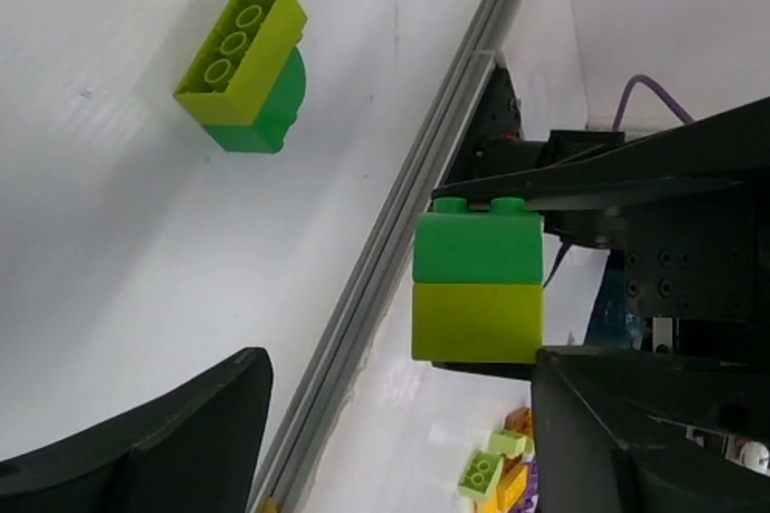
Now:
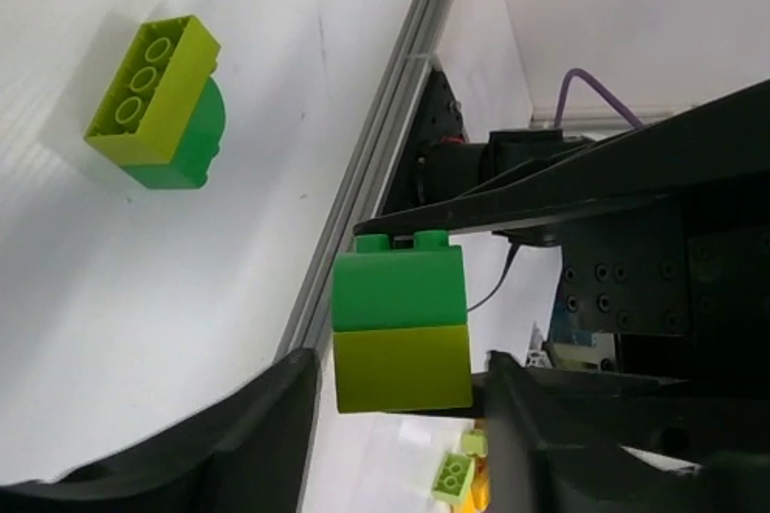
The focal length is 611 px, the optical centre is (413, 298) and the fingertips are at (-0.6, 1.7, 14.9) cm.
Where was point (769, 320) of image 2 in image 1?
out of view
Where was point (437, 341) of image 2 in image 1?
[512, 299]
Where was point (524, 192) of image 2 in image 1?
[603, 167]
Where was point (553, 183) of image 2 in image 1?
[633, 159]
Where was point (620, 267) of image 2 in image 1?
[685, 253]
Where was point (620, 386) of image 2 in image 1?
[682, 361]
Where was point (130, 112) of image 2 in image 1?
[219, 73]
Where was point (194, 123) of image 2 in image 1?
[277, 89]
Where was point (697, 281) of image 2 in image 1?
[765, 267]
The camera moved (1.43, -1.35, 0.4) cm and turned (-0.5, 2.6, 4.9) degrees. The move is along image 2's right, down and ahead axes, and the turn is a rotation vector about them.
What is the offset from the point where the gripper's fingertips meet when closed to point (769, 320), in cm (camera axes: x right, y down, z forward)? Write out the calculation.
Same point in image 1: out of view, so can't triangulate
Depth by eye: about 15.0 cm
Right of the camera = (x - centre x) * depth / focal length = (769 - 413) * 15.0 / 611 = 8.7 cm
Down from the camera = (y - centre y) * depth / focal length = (320 - 298) * 15.0 / 611 = 0.5 cm
Offset = (right, down, depth) - fingertips = (8.7, 0.5, 15.0) - (-0.6, 1.7, 14.9) = (9.3, -1.2, 0.1) cm
Is that point where the fingertips would close? no
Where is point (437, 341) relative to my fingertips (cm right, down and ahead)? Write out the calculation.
Same point in image 1: (512, 299)
Lens distortion: small
With the camera's turn undone = (512, 299) rotated by (0.5, -2.6, -4.9) degrees = (483, 286)
Parallax in y = 286 - 341 = -55 px
Pixels from centre = 286 - 298 = -12 px
Depth = (focal length * move down - pixels from centre * move ahead) / parallax = (611 * (-1.35) - (-12) * 0.4) / (-55) = (-824.85 - (-4.8)) / (-55) = -820.05 / (-55) = 14.9 cm
Right of the camera = (x - centre x) * depth / focal length = (437 - 413) * 14.9 / 611 = 0.6 cm
Down from the camera = (y - centre y) * depth / focal length = (341 - 298) * 14.9 / 611 = 1.0 cm
Offset = (right, down, depth) - fingertips = (0.6, 1.0, 14.9) - (-0.6, 1.7, 14.9) = (1.2, -0.7, 0.0) cm
Is that point where the fingertips would close? yes
